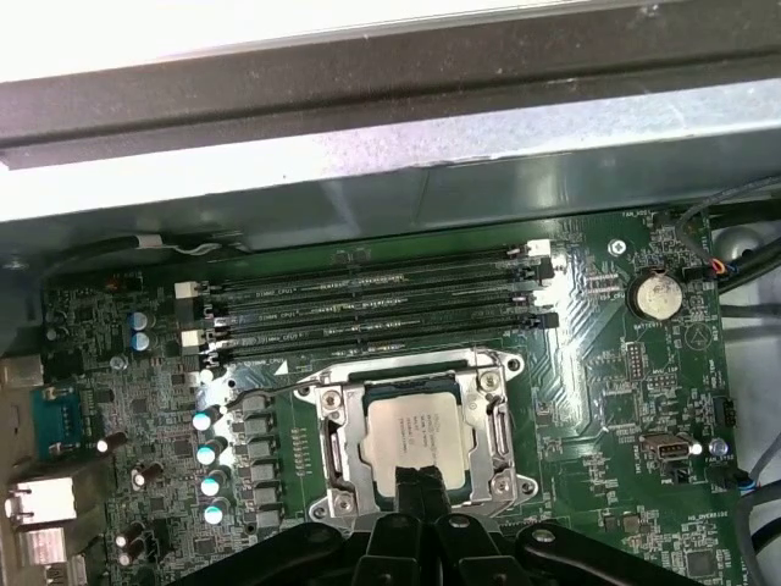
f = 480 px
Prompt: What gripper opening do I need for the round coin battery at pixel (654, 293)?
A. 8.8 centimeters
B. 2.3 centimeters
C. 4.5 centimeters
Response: B

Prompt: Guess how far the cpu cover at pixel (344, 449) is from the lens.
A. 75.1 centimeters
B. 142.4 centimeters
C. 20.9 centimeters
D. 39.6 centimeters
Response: C

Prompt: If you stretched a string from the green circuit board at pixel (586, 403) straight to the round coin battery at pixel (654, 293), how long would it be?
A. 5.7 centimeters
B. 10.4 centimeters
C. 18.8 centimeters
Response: A

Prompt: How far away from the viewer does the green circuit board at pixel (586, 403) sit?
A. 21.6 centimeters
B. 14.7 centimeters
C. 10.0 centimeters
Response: A

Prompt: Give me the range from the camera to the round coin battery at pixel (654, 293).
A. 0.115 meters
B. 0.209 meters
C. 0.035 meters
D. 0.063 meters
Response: B

